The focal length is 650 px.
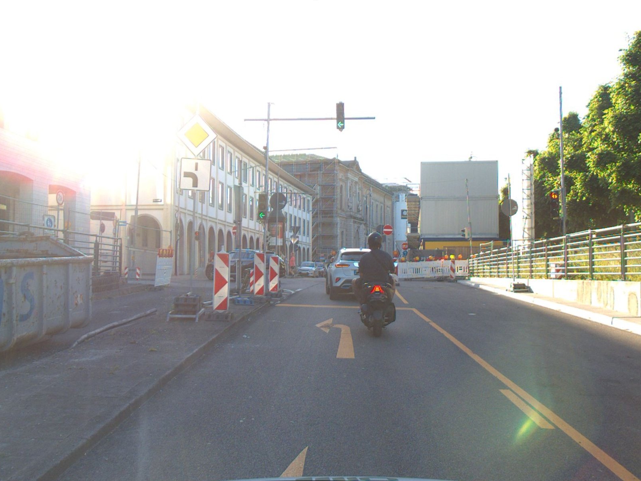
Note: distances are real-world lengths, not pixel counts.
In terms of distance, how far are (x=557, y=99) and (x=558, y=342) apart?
12.2 m

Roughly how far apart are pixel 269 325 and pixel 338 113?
10.2 meters

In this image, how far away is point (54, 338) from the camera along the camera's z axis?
10.2 metres

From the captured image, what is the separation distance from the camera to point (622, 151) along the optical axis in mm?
30910

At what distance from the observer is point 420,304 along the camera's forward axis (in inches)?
710

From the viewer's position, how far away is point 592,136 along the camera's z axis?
1232 inches

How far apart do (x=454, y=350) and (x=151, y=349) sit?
4.40m

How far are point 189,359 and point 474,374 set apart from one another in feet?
11.3

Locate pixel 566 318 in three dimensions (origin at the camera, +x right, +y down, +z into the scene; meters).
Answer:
(5.51, 1.66, 14.58)

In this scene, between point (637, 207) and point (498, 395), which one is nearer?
point (498, 395)

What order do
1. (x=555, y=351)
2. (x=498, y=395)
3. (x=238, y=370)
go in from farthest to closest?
(x=555, y=351)
(x=238, y=370)
(x=498, y=395)

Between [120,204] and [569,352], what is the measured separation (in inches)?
1446

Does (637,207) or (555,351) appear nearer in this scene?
(555,351)

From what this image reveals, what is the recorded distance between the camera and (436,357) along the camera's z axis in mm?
9022

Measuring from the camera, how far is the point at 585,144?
35812 mm

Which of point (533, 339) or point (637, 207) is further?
point (637, 207)

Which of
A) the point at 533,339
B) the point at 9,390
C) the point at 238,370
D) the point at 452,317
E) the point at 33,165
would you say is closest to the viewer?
the point at 9,390

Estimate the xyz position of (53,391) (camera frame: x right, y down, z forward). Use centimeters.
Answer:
(-251, 135, 606)

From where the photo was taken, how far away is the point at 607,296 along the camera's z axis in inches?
611

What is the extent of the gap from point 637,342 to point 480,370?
4.34 metres

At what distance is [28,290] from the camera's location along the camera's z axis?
8.06m

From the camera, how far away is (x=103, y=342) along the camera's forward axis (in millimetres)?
8873

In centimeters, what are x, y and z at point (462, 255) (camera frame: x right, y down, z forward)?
(861, 90, 3948)
